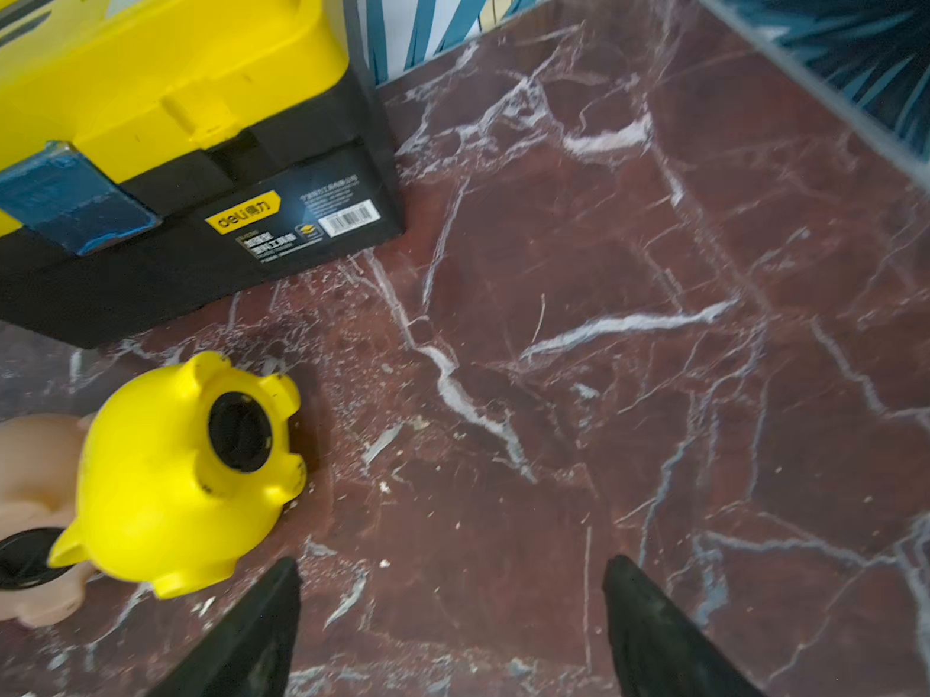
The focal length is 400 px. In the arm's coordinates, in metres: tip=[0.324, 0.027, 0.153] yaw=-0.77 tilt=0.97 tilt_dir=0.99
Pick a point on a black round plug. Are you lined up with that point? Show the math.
Black round plug: pixel (238, 432)
Spot straight below the gripper: (520, 574)
Error right in the image ≈ -0.147 m
Error up in the image ≈ 0.066 m
Image right, in the arm's axes = (cos(yaw), sin(yaw)) = (cos(-0.77), sin(-0.77)) = (0.718, -0.696)
Image up, in the arm's axes = (-sin(yaw), cos(yaw)) = (0.696, 0.718)
Move = error right * image right + error up * image up = -0.147 * (0.718, -0.696) + 0.066 * (0.696, 0.718) = (-0.060, 0.150) m
Goal = tip + move = (0.324, 0.027) + (-0.060, 0.150) = (0.264, 0.177) m
Distance to move = sqrt((-0.060)^2 + 0.150^2) = 0.162 m
Lined up (within 0.02 m)? 0.162 >= 0.02, so no
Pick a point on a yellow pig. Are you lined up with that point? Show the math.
Yellow pig: pixel (162, 479)
Spot straight below the gripper: (520, 574)
Error right in the image ≈ -0.156 m
Error up in the image ≈ 0.036 m
Image right, in the arm's axes = (cos(yaw), sin(yaw)) = (cos(-0.77), sin(-0.77)) = (0.718, -0.696)
Image up, in the arm's axes = (-sin(yaw), cos(yaw)) = (0.696, 0.718)
Move = error right * image right + error up * image up = -0.156 * (0.718, -0.696) + 0.036 * (0.696, 0.718) = (-0.087, 0.134) m
Goal = tip + move = (0.324, 0.027) + (-0.087, 0.134) = (0.237, 0.161) m
Distance to move = sqrt((-0.087)^2 + 0.134^2) = 0.160 m
Lined up (within 0.02 m)? 0.160 >= 0.02, so no
